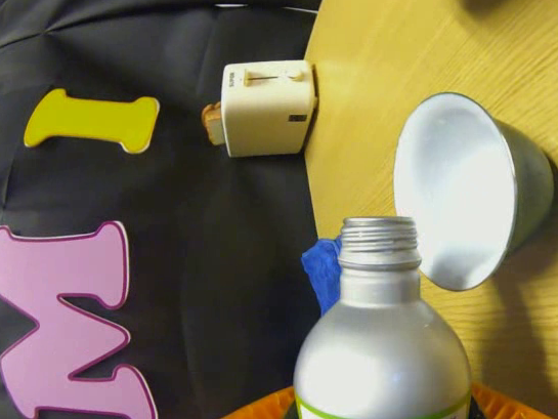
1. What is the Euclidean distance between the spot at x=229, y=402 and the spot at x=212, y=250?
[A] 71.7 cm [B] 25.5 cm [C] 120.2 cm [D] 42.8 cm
[B]
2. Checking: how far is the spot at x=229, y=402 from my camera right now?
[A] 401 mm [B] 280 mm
[A]
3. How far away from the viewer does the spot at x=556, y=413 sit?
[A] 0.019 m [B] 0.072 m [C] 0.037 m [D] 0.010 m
[B]
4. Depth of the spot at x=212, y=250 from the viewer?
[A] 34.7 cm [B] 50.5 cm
[B]
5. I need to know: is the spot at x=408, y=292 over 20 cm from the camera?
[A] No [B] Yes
[A]
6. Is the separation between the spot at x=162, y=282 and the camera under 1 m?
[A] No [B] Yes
[B]
